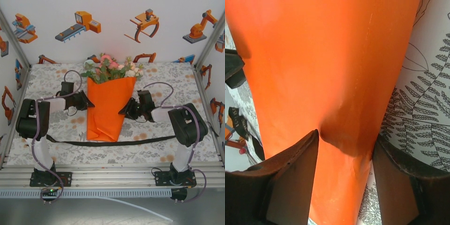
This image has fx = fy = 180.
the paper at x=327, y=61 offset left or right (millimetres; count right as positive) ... -12
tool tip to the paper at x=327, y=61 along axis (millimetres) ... 27
